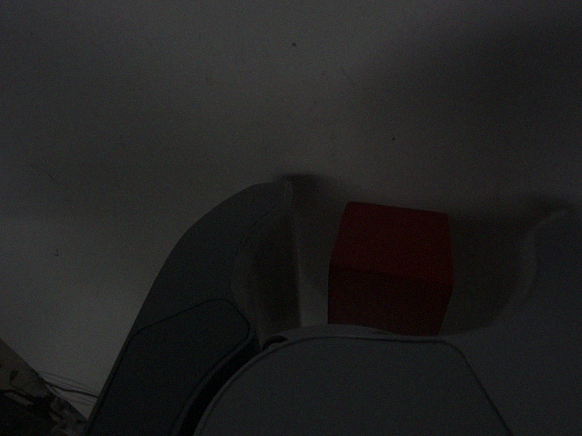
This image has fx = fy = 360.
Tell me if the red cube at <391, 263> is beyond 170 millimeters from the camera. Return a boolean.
False
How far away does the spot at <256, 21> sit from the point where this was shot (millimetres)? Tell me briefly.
The depth is 119 millimeters.
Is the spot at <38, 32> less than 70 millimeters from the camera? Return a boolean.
False
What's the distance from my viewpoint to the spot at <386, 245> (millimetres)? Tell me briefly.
Roughly 126 millimeters.
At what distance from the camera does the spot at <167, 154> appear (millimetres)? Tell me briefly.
Maybe 166 millimeters.
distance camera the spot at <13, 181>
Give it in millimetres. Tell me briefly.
Around 215 millimeters.
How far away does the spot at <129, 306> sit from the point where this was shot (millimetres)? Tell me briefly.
I'd say 263 millimeters.
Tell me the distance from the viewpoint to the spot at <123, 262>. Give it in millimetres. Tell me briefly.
It's about 231 millimeters away.
